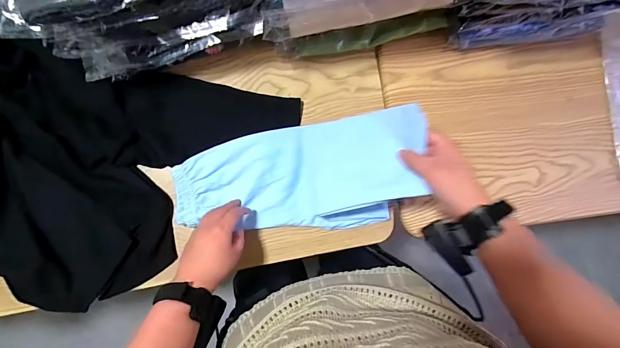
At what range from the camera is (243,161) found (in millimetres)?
549

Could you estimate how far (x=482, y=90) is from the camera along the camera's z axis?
591 millimetres

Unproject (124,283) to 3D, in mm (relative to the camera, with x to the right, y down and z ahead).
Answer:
(-293, 174, 534)

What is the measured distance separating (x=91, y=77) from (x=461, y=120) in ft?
1.908

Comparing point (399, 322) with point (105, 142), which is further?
point (105, 142)

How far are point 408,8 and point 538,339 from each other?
0.429 metres

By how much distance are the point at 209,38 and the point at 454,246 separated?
43.0 cm

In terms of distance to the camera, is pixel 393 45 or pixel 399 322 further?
pixel 393 45

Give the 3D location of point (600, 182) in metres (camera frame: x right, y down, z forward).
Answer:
(0.507, 0.015, 0.589)

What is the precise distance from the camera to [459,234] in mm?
398

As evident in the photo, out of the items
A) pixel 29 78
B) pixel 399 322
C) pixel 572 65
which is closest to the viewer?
pixel 399 322

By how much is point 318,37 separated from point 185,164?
11.54 inches

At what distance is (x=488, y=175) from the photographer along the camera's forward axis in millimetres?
570

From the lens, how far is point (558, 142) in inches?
22.78

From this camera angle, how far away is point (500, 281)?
0.375 metres

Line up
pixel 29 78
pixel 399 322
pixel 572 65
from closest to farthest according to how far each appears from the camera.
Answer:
pixel 399 322
pixel 29 78
pixel 572 65

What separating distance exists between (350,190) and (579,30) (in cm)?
46.2

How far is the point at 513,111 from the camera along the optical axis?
58.6cm

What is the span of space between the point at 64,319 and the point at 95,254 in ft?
3.886

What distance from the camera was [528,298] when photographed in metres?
0.350

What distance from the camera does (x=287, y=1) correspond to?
17.19 inches

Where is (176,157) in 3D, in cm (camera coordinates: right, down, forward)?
(-22.3, -2.7, 56.3)
